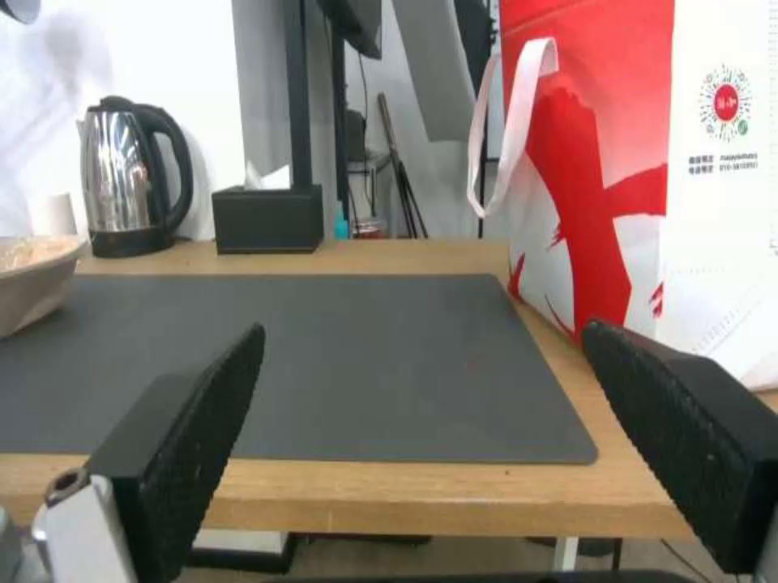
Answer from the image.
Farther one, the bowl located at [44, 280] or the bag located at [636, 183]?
The bowl

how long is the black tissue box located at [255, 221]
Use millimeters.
Approximately 214mm

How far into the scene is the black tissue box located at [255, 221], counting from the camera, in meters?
Approximately 0.792m

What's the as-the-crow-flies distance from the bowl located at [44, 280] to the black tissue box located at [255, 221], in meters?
Approximately 0.361m

